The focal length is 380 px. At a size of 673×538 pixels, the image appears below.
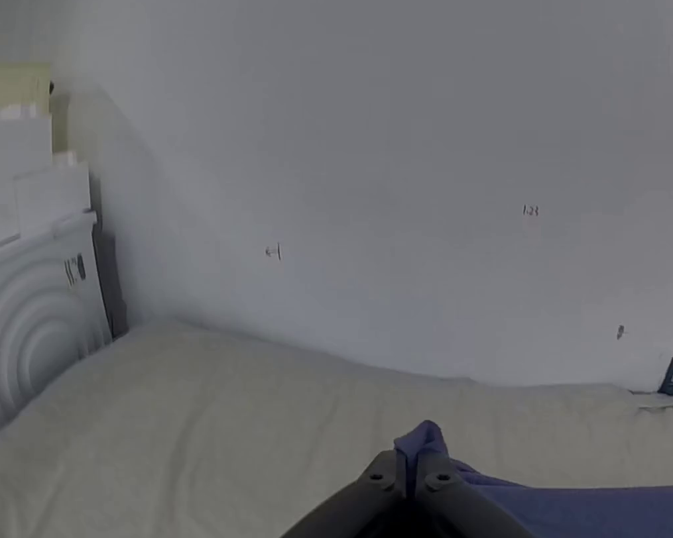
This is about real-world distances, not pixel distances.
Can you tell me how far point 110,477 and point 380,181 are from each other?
0.87 metres

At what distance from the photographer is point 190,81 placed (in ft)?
3.14

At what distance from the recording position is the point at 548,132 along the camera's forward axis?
746mm

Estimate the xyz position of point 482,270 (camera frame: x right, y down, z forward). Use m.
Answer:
(0.362, 0.002, 0.890)

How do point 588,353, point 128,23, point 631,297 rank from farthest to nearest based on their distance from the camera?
1. point 128,23
2. point 588,353
3. point 631,297

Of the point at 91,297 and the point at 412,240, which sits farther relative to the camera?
the point at 91,297

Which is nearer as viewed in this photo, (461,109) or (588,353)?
(461,109)

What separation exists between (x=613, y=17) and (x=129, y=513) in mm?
1443

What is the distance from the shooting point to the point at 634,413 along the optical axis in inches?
28.80

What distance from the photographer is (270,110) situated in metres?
0.92

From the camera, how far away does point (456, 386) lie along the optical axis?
0.91 meters

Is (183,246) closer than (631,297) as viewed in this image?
No

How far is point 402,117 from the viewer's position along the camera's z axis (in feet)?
2.75

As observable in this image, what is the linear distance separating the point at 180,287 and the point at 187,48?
28.50 inches

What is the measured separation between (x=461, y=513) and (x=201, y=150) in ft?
3.62

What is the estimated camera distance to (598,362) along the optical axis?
0.86m

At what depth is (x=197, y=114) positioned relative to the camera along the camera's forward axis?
981 millimetres

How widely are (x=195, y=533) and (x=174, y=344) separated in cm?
62.2

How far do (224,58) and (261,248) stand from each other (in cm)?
53.8

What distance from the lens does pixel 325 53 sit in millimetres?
839

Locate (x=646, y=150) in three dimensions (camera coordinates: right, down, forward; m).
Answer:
(0.736, -0.312, 0.674)

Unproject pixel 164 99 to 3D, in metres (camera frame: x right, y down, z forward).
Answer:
(-0.528, -0.500, 0.996)

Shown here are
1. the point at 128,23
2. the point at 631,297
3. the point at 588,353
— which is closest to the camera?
the point at 631,297
